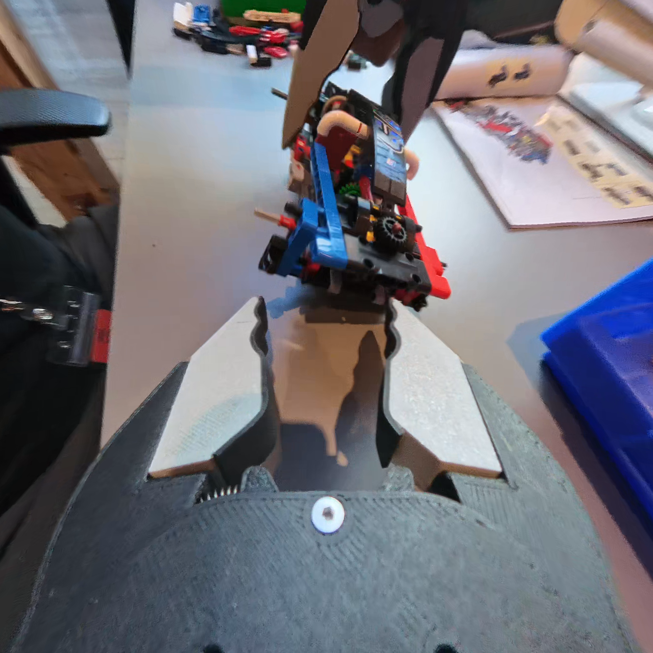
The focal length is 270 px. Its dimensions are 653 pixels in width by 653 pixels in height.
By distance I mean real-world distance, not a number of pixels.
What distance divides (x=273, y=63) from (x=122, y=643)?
1.839 feet

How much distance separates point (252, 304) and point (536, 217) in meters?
0.290

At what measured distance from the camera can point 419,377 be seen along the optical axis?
86mm

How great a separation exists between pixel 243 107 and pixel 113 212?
22.0cm

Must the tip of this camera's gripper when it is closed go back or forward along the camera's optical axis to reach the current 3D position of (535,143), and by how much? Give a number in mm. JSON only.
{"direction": "forward", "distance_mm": 176}

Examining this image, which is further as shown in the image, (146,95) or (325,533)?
(146,95)

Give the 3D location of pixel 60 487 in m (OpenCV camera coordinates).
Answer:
(-0.206, 0.125, 0.212)

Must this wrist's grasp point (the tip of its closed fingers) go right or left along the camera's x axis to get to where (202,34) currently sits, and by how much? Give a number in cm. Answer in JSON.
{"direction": "left", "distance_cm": 18.0}

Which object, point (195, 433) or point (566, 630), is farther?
point (195, 433)

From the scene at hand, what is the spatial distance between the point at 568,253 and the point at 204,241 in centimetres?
31.7

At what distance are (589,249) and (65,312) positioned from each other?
1.522 ft

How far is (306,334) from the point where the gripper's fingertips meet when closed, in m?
0.043

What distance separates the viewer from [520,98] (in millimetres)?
383

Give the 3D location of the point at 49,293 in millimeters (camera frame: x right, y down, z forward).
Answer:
(-230, -27, 227)

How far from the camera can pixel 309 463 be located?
0.151 meters

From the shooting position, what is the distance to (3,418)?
0.594 ft

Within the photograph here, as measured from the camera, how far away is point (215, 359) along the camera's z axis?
0.302 ft

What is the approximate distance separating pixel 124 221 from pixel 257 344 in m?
0.213

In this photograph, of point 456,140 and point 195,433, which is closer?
point 195,433

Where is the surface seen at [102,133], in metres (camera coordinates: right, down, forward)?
(-0.279, -0.241, 0.341)

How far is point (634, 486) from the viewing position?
143 mm

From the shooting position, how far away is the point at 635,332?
20.3cm

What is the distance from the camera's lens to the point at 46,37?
2.022 m

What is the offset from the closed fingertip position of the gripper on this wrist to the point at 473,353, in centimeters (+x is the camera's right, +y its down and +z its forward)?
(10.3, 3.3, 3.8)

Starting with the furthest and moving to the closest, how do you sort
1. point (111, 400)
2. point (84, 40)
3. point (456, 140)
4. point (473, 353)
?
1. point (84, 40)
2. point (456, 140)
3. point (473, 353)
4. point (111, 400)

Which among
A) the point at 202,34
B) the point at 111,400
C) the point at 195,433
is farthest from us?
the point at 202,34

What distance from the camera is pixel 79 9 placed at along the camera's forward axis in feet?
7.674
